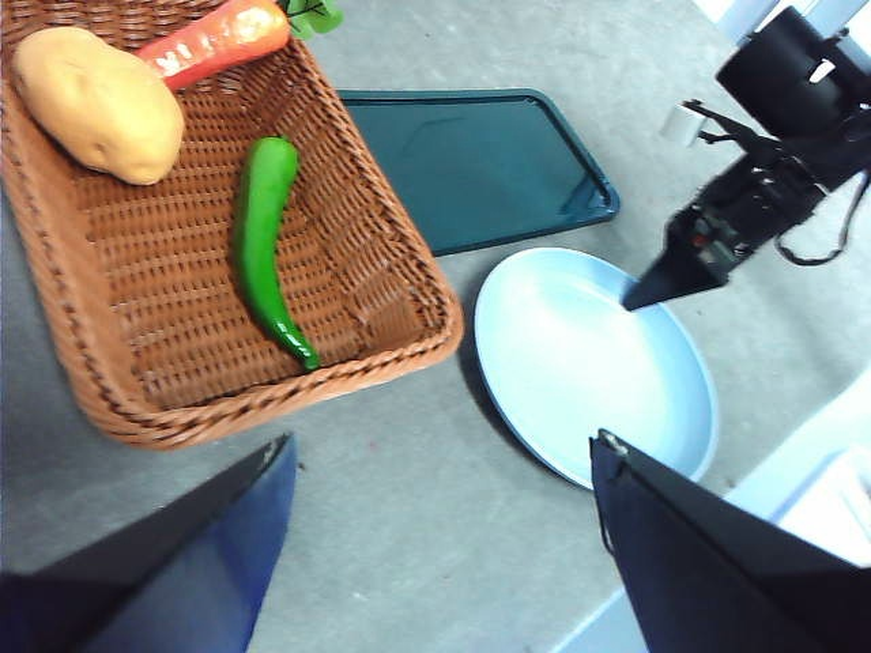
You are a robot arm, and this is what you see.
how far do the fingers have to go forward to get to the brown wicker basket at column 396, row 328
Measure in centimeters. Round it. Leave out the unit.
23

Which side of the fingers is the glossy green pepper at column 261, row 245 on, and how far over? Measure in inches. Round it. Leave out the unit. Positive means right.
-4

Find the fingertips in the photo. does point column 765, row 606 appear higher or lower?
lower

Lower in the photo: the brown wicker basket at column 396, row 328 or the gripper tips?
the gripper tips

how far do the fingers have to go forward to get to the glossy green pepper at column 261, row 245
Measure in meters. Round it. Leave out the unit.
0.24

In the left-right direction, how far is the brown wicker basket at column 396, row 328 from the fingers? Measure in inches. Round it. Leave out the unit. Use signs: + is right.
-1

